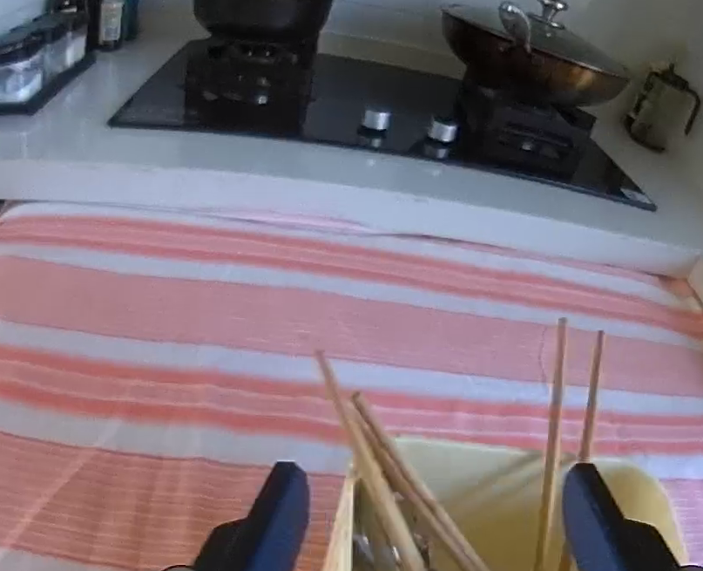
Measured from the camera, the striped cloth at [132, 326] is 42 cm away.
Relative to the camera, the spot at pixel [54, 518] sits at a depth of 28 cm.
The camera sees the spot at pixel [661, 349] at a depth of 52 cm.
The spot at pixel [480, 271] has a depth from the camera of 57 cm.
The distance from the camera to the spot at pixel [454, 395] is 42 cm.
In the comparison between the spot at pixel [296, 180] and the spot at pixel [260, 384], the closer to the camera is the spot at pixel [260, 384].
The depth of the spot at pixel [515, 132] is 76 cm.
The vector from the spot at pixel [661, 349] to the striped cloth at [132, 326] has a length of 53 cm.
